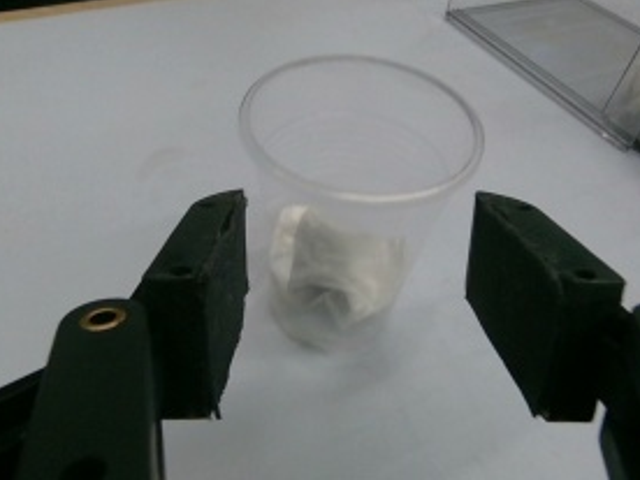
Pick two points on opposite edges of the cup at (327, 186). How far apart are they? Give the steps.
Physical size ≈ 6.1 cm
Edges: (241, 135), (420, 241)
Apparent size = √((420 - 241)² + (241 - 135)²) = 208 px
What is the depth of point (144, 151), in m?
0.272
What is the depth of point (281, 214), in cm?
14.6
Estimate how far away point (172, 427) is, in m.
0.173
